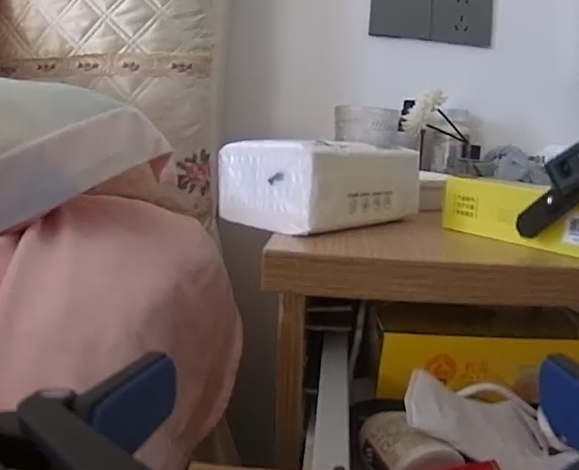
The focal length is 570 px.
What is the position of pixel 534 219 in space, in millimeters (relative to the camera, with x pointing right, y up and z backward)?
(151, 9, -325)

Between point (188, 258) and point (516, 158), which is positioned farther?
point (516, 158)

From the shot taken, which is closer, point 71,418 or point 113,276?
point 71,418

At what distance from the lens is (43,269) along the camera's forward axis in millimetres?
311

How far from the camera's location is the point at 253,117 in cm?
73.9

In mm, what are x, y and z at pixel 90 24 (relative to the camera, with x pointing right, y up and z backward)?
(-234, 237, -586)

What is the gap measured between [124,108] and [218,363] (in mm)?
231

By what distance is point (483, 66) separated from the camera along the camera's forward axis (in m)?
0.708

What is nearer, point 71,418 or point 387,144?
point 71,418

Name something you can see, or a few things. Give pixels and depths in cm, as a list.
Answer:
- crumpled white bag (466, 421): 30.5 cm
- yellow carton (519, 356): 34.3 cm
- cup (405, 440): 29.4 cm

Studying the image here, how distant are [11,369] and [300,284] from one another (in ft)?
0.534

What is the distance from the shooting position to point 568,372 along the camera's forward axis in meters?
0.114

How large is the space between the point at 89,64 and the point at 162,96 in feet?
0.319

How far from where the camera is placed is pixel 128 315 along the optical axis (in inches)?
13.31

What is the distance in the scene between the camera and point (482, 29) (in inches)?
27.46

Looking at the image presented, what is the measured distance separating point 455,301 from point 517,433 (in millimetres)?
100

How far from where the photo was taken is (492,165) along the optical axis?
654mm

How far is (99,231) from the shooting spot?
16.06 inches
